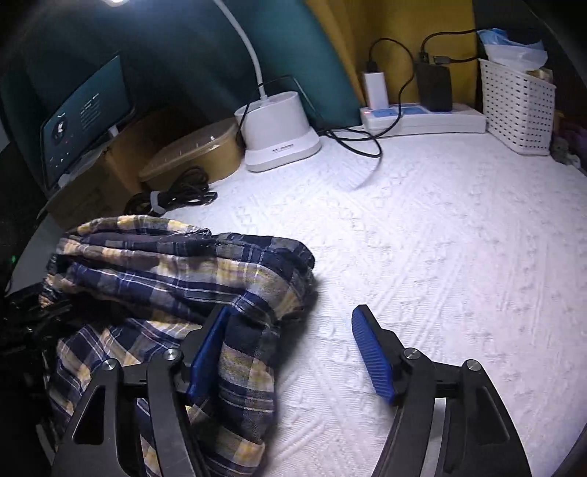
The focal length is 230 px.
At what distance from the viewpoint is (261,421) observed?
0.086 m

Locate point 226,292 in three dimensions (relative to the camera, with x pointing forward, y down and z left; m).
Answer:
(0.113, 0.021, 0.034)

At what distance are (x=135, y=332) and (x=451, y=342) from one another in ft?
0.642

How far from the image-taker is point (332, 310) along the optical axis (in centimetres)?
13.4

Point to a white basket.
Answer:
[517, 106]

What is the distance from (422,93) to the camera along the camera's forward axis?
0.714 ft

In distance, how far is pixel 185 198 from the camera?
0.266m

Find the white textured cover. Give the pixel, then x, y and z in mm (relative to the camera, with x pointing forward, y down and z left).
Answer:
[440, 238], at (139, -10, -109)

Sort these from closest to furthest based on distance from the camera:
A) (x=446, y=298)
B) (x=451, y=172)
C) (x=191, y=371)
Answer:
(x=191, y=371), (x=446, y=298), (x=451, y=172)

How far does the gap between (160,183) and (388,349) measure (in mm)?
333

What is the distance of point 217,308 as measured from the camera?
0.104 metres

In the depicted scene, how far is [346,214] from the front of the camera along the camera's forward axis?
0.182 metres

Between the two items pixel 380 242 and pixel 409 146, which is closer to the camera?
pixel 380 242

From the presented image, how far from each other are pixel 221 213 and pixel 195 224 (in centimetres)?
3.4

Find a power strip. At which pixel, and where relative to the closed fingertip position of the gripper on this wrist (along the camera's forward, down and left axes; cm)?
(422, 117), offset (8.8, -21.1, -16.9)

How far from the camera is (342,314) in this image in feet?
0.428

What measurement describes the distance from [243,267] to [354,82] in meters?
0.276

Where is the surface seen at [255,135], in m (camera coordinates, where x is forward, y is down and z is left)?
(0.257, -0.148, 0.044)

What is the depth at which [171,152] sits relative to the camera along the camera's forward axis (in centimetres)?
28.1

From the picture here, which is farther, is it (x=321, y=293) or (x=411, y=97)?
(x=411, y=97)
